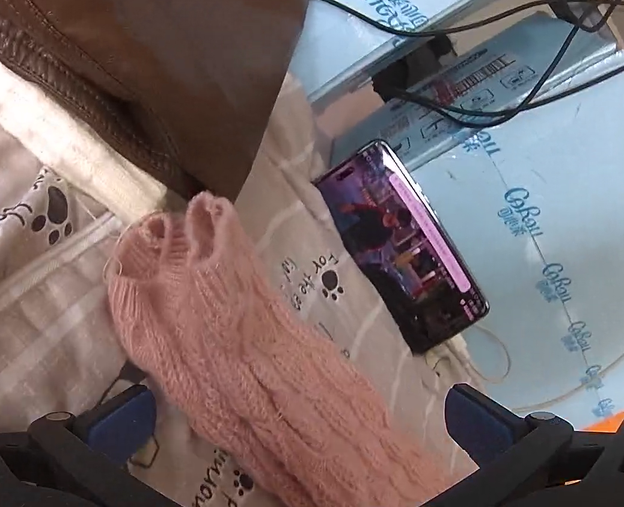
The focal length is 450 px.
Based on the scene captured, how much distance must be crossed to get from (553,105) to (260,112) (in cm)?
21.9

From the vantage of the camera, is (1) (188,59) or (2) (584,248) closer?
(1) (188,59)

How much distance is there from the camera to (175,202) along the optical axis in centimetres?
17.9

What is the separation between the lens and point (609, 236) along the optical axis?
1.096ft

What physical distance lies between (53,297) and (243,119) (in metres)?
0.105

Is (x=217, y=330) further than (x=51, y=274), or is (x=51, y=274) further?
(x=217, y=330)

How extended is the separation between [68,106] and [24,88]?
0.020 meters

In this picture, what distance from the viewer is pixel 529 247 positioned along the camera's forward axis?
35.1cm

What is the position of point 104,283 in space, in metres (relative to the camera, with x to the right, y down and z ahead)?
(-0.073, 0.010, 0.147)

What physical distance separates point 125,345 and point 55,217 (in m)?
0.052

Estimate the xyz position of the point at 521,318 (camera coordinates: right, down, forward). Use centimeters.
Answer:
(20.2, 6.0, 39.6)

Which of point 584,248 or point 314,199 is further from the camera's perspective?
point 584,248

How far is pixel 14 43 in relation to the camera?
0.122 m

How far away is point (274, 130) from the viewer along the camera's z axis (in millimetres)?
297

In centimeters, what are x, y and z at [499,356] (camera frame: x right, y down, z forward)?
(19.5, 10.4, 42.9)

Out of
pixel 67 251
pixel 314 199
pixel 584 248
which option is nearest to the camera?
pixel 67 251

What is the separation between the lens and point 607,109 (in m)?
0.273

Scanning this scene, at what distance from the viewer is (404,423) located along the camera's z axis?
0.959ft

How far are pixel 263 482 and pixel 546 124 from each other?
0.297 meters

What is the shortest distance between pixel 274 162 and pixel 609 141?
0.845 feet

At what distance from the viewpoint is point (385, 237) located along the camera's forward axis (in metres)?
0.330

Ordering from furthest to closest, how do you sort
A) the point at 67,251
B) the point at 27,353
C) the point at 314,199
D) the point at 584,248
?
the point at 584,248
the point at 314,199
the point at 67,251
the point at 27,353

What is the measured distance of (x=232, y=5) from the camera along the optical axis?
0.201 metres
